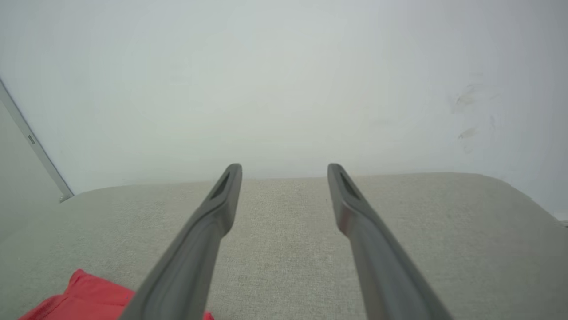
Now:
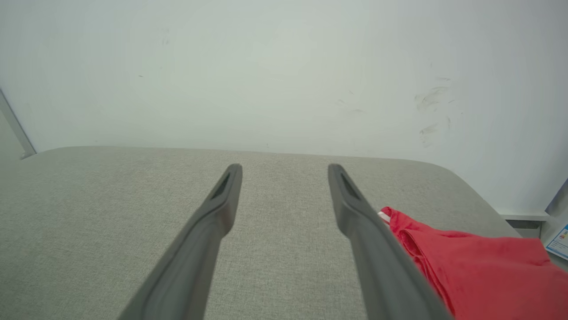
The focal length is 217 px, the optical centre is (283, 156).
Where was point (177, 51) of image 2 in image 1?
[188, 85]
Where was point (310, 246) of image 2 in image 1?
[340, 304]
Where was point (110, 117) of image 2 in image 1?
[134, 155]
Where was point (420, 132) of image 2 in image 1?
[459, 137]
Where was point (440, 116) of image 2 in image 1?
[480, 117]
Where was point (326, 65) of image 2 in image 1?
[341, 77]
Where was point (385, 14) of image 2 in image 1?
[401, 13]
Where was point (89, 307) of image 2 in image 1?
out of view
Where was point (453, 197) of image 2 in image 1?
[513, 219]
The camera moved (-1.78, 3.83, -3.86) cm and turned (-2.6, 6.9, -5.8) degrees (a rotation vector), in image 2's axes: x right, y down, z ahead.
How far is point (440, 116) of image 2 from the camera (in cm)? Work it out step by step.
In image 1: (480, 117)
Lens distortion: too large to triangulate
Depth by eye ≈ 60.8 cm
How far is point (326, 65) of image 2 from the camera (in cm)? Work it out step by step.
In image 1: (341, 77)
Lens distortion: small
Without the rotation = (341, 77) rotated by (2.6, -6.9, 5.8) degrees = (323, 73)
Disparity in y = 73 - 65 = 8 px, too small to triangulate
Depth by eye ≈ 58.0 cm
